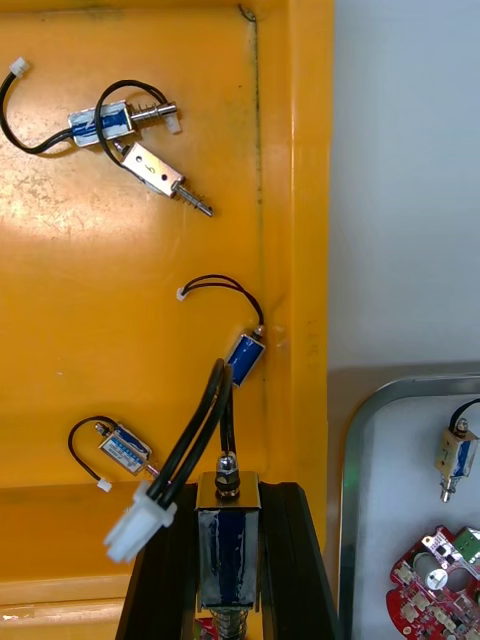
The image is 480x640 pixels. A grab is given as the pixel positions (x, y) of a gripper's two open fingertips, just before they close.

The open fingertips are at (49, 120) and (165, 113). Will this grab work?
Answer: No

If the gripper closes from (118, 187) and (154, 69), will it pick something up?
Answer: Yes

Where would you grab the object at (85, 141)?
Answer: [[117, 192], [153, 62]]

